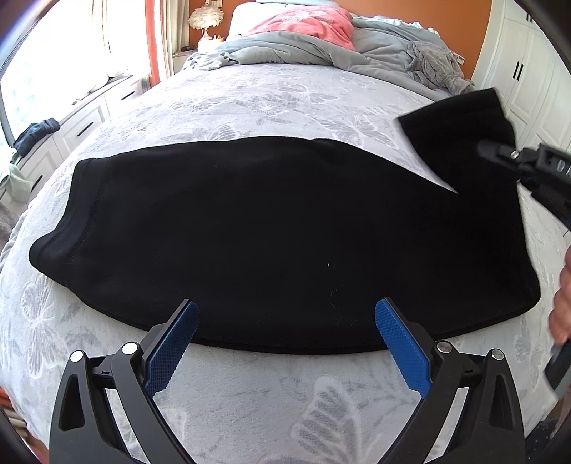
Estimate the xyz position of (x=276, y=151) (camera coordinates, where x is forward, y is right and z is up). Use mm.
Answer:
(226, -11, 96)

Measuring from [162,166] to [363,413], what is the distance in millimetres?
283

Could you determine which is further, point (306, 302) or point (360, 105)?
point (360, 105)

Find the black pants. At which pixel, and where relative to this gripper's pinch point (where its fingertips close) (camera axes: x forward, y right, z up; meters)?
(271,236), offset (0.050, -0.012, 0.039)

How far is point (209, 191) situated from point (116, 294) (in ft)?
0.410

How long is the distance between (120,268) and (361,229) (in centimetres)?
21.9

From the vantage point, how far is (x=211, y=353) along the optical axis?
137mm

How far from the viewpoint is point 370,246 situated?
0.618ft

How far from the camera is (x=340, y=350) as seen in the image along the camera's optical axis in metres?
0.145

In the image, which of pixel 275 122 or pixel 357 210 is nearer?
pixel 357 210

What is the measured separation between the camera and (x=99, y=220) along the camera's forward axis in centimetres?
16.0

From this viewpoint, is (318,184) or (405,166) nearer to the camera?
(318,184)

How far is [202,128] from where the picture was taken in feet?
0.997

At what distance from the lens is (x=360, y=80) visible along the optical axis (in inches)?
26.07

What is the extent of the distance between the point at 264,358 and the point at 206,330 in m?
0.045

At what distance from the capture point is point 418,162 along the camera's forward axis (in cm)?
32.0

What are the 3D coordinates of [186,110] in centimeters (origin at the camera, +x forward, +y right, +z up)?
(35.0, -19.6, 25.7)

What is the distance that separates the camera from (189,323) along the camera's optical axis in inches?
3.90

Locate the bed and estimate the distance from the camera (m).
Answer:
[286,93], 0.433 m
